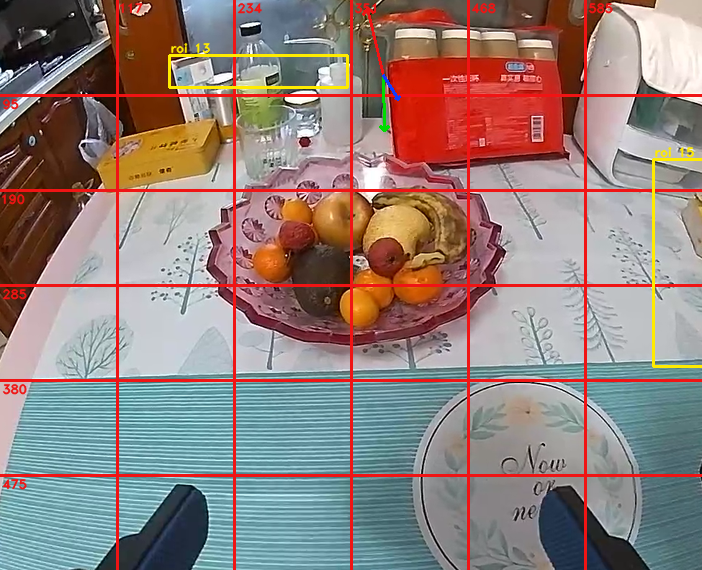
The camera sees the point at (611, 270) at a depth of 477mm.
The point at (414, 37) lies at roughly 519mm from the camera.
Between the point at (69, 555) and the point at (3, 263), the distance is 1268mm.
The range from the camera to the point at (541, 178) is 611mm.
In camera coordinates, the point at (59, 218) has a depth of 1444mm.
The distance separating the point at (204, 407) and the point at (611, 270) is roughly 479mm.
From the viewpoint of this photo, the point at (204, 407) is 364mm away.
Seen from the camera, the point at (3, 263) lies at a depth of 1113mm.
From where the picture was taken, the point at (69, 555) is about 264mm away.
